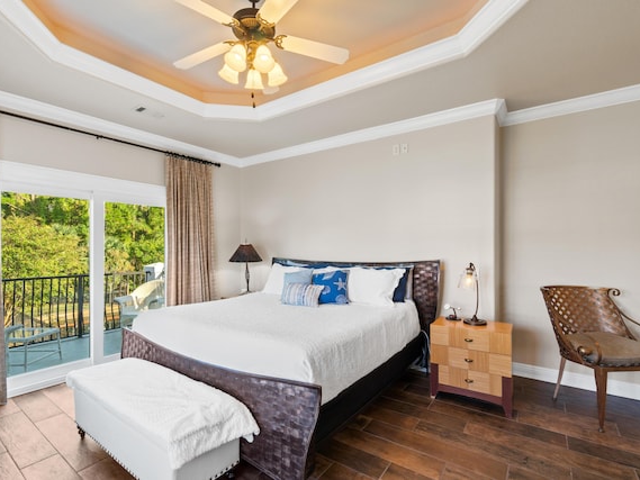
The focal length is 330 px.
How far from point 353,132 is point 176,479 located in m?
3.55

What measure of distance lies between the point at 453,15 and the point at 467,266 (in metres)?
2.11

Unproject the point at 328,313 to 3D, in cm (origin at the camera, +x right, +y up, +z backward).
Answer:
(7, -63, -287)

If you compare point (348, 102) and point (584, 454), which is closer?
point (584, 454)

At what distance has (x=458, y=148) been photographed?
3374 millimetres

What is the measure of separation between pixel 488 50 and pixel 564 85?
3.39 ft

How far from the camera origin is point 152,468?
165 centimetres

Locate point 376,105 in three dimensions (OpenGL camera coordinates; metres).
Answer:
(0.53, 1.28, -3.19)

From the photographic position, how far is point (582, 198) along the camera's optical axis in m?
3.14

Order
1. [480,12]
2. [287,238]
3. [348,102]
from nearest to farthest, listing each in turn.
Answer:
[480,12], [348,102], [287,238]

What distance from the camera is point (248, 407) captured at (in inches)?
76.3

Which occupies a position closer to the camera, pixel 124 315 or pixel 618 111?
pixel 618 111

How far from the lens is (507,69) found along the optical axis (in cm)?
259

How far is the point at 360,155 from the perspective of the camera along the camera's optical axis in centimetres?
399

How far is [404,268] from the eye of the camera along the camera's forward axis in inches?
138

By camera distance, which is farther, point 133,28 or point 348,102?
point 348,102

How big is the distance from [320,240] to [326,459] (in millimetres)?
2620

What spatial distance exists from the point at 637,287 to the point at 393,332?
6.98ft

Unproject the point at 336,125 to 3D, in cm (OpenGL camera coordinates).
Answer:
(18, 127, -372)

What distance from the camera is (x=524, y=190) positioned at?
3.39 m

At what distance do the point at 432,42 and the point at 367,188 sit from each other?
1741mm

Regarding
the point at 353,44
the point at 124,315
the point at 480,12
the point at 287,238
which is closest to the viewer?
the point at 480,12

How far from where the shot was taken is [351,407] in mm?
2261
